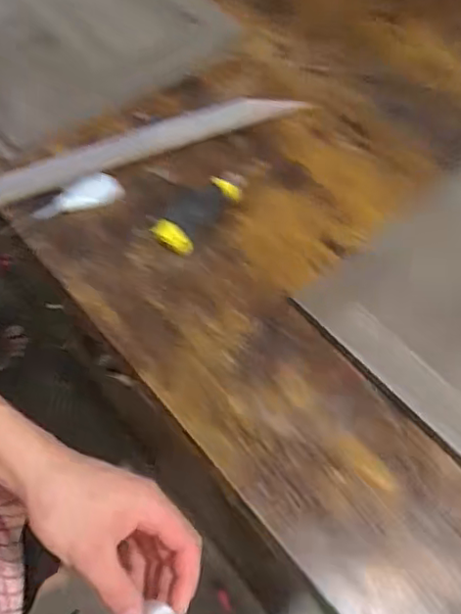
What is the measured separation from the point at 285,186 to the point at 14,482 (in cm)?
50.3

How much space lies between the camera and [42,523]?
0.411m

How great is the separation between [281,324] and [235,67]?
17.06 inches

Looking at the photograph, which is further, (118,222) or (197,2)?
(197,2)

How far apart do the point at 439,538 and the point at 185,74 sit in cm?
65.6

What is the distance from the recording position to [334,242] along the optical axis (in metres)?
0.742

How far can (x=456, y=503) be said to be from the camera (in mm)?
594

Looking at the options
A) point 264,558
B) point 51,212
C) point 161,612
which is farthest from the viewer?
point 264,558

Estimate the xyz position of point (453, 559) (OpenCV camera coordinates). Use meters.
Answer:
(0.203, 0.229, 0.570)

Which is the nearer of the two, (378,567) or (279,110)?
(378,567)

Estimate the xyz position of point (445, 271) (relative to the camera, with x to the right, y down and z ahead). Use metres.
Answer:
(0.255, -0.042, 0.727)

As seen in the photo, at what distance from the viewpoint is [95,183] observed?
72.6 cm

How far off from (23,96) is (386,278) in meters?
0.517

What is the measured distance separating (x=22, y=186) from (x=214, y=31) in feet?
1.239

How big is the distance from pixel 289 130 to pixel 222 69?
159mm

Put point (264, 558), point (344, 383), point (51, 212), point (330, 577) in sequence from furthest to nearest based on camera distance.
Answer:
point (264, 558), point (51, 212), point (344, 383), point (330, 577)

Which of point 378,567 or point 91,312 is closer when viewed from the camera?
point 378,567

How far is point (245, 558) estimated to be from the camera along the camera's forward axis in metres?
1.397

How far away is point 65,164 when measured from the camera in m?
0.743

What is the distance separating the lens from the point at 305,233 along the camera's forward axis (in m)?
0.742

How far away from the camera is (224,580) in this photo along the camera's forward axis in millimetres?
1395

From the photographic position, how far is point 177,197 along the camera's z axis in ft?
2.478

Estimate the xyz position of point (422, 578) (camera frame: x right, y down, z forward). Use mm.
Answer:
(171, 241, 559)
